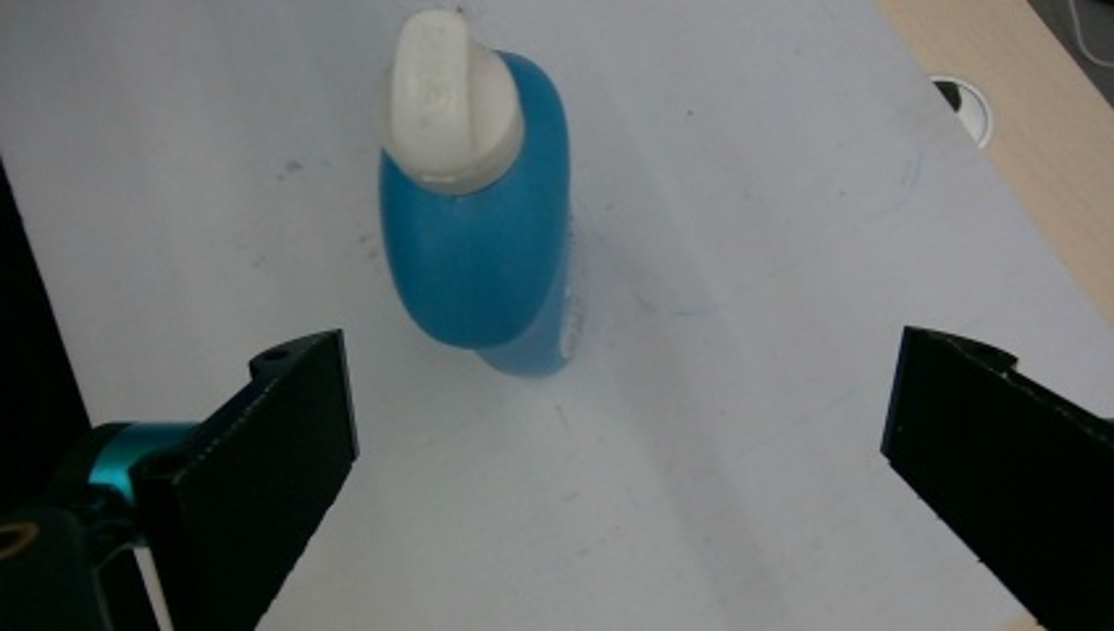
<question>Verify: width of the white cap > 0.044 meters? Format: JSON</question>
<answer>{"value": false}</answer>
